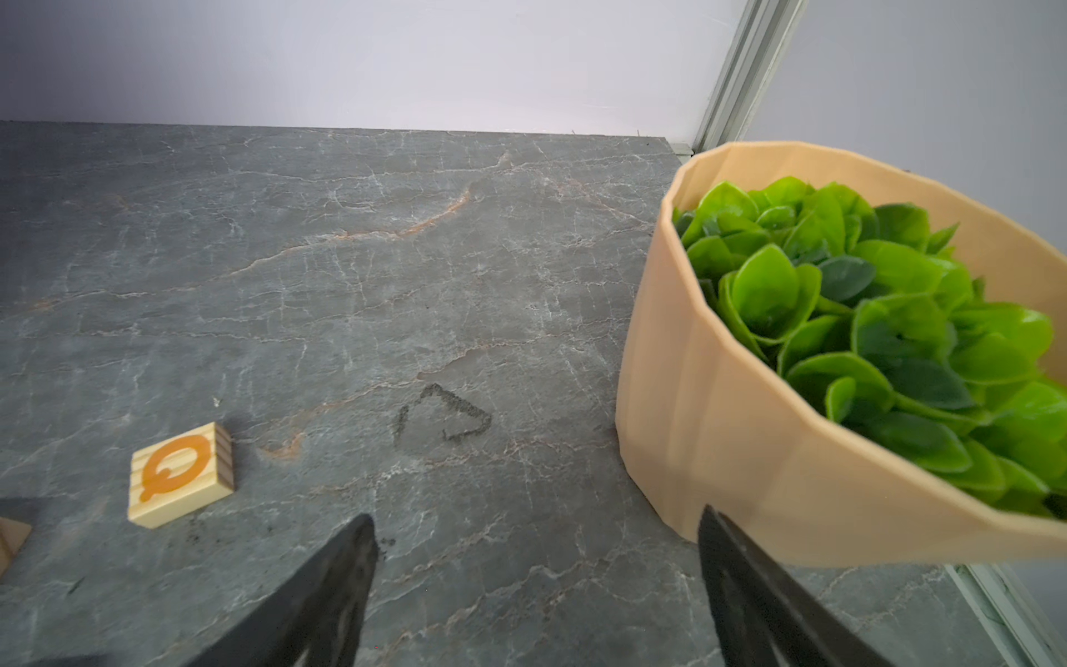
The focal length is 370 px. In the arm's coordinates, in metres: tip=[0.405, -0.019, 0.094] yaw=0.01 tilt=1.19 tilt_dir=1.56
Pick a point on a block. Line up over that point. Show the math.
Block: at (179, 471)
Going straight down, the gripper lands at: (525, 592)
Error right in the picture ≈ -0.149 m
Error up in the picture ≈ 0.034 m
Picture right, in the arm's axes = (cos(yaw), sin(yaw)) = (cos(0.01), sin(0.01)) = (1.000, 0.010)
Picture up, in the arm's axes = (-sin(yaw), cos(yaw)) = (-0.010, 1.000)
Move = error right × picture right + error up × picture up = -0.149 × (1.000, 0.010) + 0.034 × (-0.010, 1.000) = (-0.149, 0.033) m
Target = tip + move = (0.405, -0.019) + (-0.149, 0.033) = (0.256, 0.014) m
Distance to move = √((-0.149)² + 0.033²) = 0.153 m
Already lined up (within 0.02 m)? 0.153 ≥ 0.02, so no
